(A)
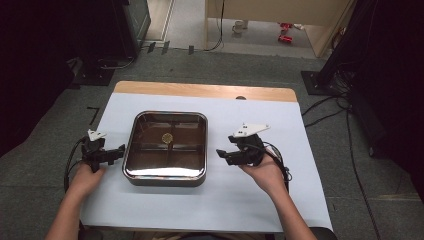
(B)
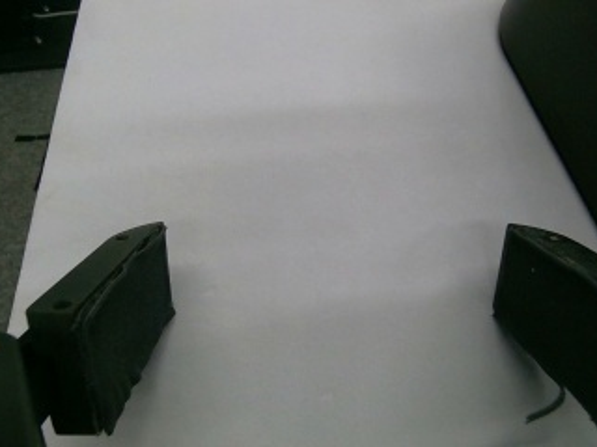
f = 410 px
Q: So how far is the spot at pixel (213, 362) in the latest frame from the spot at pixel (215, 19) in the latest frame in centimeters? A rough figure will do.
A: 17
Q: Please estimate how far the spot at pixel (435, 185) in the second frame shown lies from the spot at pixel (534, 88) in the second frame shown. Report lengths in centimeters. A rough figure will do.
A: 7
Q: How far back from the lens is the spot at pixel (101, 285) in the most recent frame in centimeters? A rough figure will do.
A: 8
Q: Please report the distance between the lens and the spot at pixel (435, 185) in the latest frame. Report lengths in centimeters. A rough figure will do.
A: 17
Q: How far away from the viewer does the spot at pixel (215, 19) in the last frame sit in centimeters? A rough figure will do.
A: 21
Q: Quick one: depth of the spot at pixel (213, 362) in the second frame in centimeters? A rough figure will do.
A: 13
